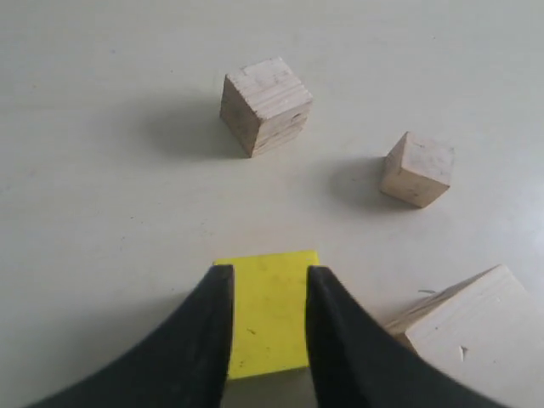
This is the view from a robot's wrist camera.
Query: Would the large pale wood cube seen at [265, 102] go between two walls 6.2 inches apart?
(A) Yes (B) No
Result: A
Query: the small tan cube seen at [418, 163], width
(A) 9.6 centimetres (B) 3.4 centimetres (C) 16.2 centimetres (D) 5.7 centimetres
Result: D
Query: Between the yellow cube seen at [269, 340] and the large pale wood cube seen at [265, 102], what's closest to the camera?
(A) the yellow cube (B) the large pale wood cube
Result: A
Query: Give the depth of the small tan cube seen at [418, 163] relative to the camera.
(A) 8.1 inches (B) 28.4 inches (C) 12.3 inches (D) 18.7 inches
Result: C
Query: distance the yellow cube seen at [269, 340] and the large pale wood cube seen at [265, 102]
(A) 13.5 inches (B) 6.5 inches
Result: B
